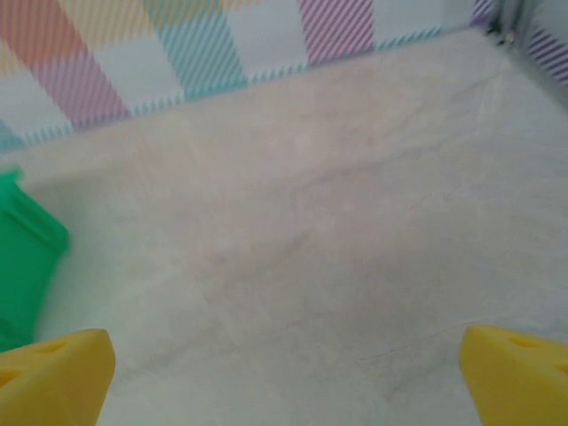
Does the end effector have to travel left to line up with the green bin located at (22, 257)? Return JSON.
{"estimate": true}

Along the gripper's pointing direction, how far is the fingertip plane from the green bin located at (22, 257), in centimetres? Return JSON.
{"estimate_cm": 16.5}

